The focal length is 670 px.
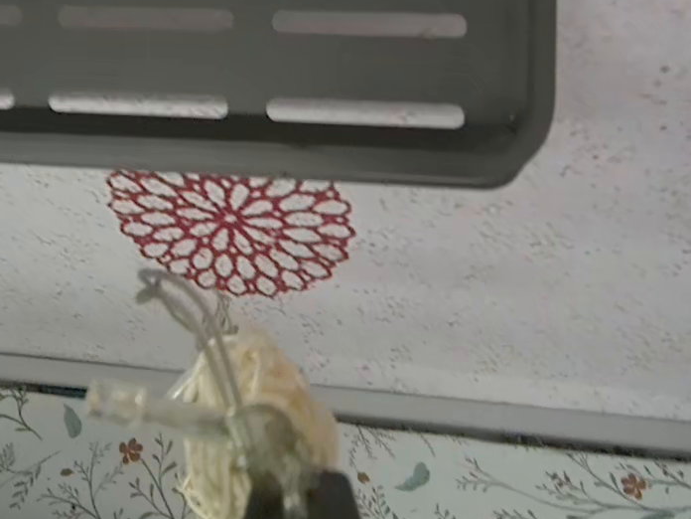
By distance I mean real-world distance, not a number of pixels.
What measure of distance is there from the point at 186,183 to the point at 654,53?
285 mm

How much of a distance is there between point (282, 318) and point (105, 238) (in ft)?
0.494

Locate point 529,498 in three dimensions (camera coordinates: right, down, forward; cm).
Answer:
(12.9, 15.2, 52.0)

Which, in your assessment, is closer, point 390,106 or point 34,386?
point 390,106

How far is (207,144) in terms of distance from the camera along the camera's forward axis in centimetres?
24.9

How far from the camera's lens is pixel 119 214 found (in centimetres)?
46.8

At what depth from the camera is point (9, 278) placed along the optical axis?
21.30 inches

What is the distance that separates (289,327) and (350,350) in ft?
0.179

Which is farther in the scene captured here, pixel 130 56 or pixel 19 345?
pixel 19 345

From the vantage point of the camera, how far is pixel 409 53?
247mm

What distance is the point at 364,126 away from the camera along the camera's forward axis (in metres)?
0.250

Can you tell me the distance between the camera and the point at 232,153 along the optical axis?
0.817ft

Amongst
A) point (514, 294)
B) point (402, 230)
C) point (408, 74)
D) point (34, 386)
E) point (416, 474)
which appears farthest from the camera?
point (34, 386)

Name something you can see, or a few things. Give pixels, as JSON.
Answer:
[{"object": "string lights", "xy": [253, 429]}]

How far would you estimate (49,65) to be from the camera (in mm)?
258

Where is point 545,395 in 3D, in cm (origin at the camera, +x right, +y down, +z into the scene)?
(15.8, 9.5, 57.4)

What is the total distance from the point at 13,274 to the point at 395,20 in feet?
1.376

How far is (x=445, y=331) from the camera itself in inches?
21.03
